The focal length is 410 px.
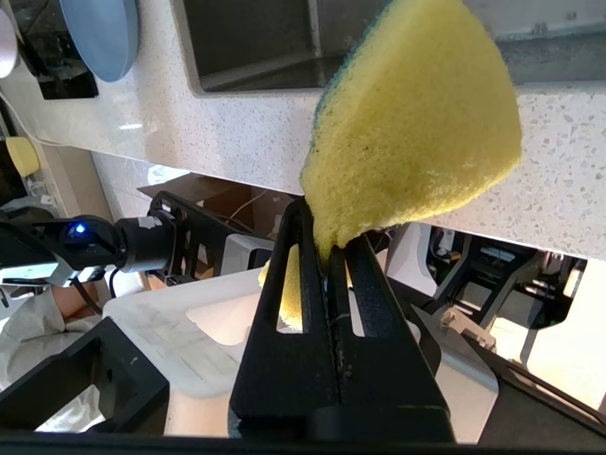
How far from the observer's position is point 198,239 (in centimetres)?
62.3

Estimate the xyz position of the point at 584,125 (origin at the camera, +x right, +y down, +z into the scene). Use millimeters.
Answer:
(153, -56, 231)

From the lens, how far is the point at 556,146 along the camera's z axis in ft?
0.802

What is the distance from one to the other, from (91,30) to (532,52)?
1.839 ft

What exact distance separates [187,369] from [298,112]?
0.236 meters

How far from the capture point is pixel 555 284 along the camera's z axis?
39.38 inches

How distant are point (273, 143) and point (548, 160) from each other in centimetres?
24.5

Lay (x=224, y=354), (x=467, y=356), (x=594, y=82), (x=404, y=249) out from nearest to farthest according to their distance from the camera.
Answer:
1. (x=594, y=82)
2. (x=224, y=354)
3. (x=467, y=356)
4. (x=404, y=249)

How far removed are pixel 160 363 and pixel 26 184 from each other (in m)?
1.262

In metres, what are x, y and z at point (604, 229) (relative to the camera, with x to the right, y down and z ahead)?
(0.174, 0.001, 0.245)

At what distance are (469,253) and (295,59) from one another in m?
0.692

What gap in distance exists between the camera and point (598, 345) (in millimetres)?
941

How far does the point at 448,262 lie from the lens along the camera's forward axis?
43.52 inches

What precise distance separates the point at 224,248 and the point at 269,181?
17.4 cm

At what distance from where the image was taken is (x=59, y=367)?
11.02 inches

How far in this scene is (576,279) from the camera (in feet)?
3.104

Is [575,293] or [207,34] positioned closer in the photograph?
[207,34]

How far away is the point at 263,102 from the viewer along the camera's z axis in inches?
15.81

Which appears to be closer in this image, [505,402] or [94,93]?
[505,402]

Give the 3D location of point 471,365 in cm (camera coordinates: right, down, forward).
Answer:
(14.7, 12.1, 36.5)

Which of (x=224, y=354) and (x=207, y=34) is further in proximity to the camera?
(x=207, y=34)

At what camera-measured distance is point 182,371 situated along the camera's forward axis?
0.264 meters

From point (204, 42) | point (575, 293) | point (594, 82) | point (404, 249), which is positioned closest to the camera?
point (594, 82)
